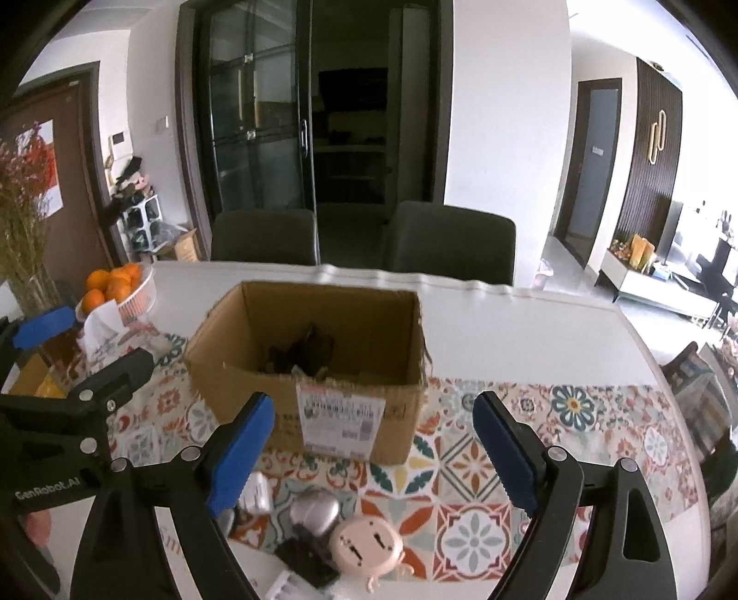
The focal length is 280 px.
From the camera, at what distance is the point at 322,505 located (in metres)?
0.247

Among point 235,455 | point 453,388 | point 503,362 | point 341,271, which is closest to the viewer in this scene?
point 235,455

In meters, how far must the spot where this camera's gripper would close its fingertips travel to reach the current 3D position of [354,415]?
0.126

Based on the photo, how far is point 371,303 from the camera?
343mm

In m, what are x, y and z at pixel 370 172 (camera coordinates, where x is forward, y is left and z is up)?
(3.018, 0.029, 1.697)

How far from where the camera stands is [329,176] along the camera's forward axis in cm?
311.2

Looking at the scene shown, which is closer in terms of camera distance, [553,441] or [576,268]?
[553,441]

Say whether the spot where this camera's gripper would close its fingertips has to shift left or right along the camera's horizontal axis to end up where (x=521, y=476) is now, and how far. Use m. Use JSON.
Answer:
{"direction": "right", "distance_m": 0.043}

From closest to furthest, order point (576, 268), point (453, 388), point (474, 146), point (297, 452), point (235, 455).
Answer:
point (235, 455) < point (297, 452) < point (453, 388) < point (474, 146) < point (576, 268)

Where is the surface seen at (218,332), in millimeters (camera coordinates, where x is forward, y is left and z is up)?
(305, 185, -17)

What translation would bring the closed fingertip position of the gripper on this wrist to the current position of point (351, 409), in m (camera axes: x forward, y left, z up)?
(0.108, 0.020, -0.042)

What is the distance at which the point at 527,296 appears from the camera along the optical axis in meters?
0.602

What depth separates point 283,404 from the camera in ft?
0.803

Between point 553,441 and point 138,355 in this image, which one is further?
point 553,441

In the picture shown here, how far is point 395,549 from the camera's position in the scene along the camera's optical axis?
0.206 m

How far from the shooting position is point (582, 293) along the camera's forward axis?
2.043 meters

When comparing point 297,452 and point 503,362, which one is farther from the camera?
point 503,362

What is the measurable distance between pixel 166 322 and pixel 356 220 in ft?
8.686

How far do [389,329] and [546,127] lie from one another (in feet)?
4.574

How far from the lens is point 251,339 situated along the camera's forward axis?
1.286ft

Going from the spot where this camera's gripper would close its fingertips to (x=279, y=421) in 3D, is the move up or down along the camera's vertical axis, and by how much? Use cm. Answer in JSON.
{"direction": "down", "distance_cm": 7.0}

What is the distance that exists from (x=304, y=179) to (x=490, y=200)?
3.341ft

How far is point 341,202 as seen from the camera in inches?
130.29

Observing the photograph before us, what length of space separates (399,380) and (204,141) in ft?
6.152

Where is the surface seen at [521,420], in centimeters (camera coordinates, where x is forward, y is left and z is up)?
(35.4, -21.6, -14.9)

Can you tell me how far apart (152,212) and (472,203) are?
6.801ft

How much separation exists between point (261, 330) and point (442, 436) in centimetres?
29.2
